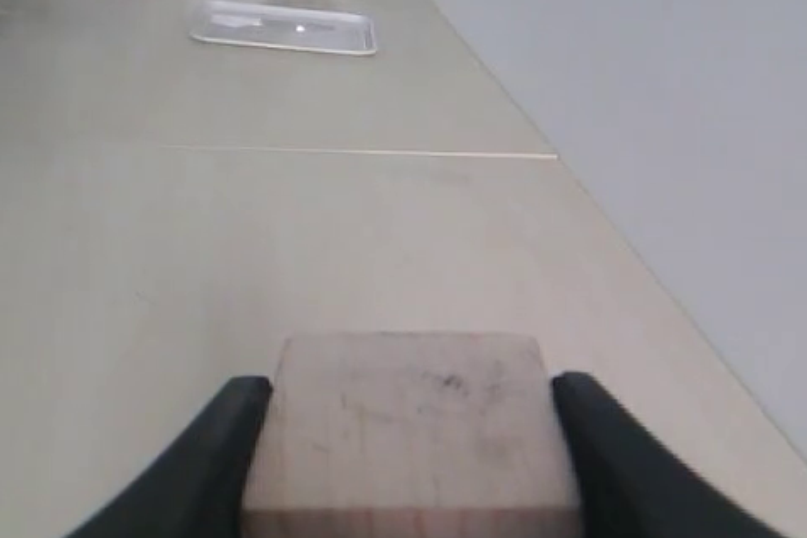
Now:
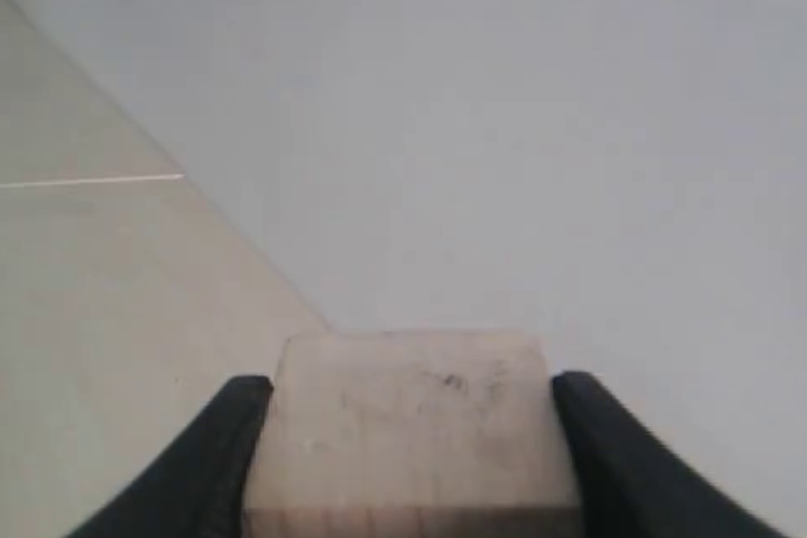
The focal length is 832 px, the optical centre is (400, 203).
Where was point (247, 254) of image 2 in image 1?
[618, 247]
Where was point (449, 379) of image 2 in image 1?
moved
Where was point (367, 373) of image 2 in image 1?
moved
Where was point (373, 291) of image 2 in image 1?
[766, 310]
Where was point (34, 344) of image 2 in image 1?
[408, 305]
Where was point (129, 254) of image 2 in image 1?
[499, 231]
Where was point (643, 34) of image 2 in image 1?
out of view
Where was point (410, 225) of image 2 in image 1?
out of view
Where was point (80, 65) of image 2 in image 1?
[469, 43]
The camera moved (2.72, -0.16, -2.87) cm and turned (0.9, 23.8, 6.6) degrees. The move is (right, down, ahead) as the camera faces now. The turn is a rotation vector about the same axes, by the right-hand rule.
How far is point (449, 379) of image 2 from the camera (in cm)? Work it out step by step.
Same point in image 1: it moved, so can't triangulate
Depth ~ 10.8 cm
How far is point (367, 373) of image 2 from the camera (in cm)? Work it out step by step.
Same point in image 1: it moved, so can't triangulate
Depth ~ 11.0 cm
